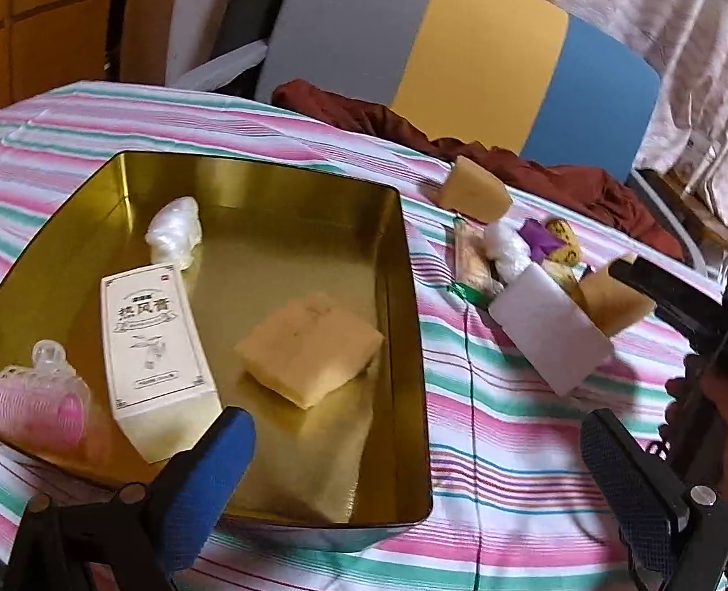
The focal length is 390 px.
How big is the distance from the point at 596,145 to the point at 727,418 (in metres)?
1.049

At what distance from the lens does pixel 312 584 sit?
6.17 inches

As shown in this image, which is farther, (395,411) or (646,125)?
(646,125)

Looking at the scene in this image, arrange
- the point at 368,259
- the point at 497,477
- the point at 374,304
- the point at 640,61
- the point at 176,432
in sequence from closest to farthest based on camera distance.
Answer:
1. the point at 176,432
2. the point at 497,477
3. the point at 374,304
4. the point at 368,259
5. the point at 640,61

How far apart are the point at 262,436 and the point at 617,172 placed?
1.221 meters

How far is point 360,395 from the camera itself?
24.5 cm

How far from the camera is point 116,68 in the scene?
848mm

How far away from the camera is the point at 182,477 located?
3.04 inches

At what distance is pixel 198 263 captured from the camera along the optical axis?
294mm

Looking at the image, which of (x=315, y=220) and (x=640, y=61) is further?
(x=640, y=61)

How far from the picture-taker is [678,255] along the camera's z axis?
67.4cm

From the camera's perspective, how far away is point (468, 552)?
0.590 feet

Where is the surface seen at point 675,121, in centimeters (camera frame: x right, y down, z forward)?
(110.2, -64.6, 96.8)

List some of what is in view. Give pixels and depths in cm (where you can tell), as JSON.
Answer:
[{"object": "gold tin tray", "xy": [408, 334], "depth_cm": 23.2}, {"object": "tan sponge", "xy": [311, 350], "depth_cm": 22.1}, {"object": "pink hair roller", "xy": [39, 404]}, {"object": "white box", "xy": [156, 353], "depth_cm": 16.9}, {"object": "white foam block", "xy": [546, 334], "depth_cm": 27.4}]

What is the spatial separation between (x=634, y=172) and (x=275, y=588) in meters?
1.339

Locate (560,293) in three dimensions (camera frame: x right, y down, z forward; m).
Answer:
(0.150, -0.002, 0.272)

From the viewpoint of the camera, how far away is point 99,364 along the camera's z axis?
21.4 centimetres

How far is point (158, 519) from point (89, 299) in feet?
0.822
